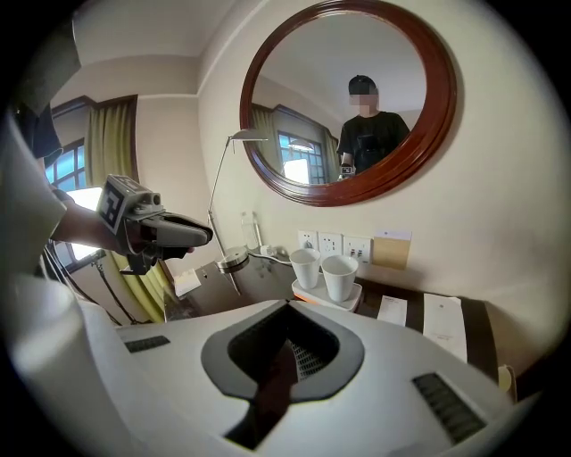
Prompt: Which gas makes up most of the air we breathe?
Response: Nitrogen

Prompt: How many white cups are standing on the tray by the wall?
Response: There are two white cups on the tray.

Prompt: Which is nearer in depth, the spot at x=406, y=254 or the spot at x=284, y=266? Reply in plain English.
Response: the spot at x=406, y=254

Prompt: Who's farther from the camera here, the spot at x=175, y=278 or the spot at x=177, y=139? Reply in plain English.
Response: It's the spot at x=177, y=139.

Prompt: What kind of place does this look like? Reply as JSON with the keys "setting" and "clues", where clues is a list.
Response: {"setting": "indoor room", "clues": ["curtains by a window", "framed mirror on the wall", "desk lamp"]}

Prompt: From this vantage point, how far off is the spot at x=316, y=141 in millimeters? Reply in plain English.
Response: Its depth is about 367 millimetres.

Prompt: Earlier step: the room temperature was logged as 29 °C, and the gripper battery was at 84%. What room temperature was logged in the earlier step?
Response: The room temperature was logged as 29 °C.

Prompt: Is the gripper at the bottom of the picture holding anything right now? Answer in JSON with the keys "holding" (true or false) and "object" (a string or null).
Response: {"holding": false, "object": null}

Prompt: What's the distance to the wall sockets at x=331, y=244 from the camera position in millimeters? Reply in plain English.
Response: I'd estimate 454 millimetres.

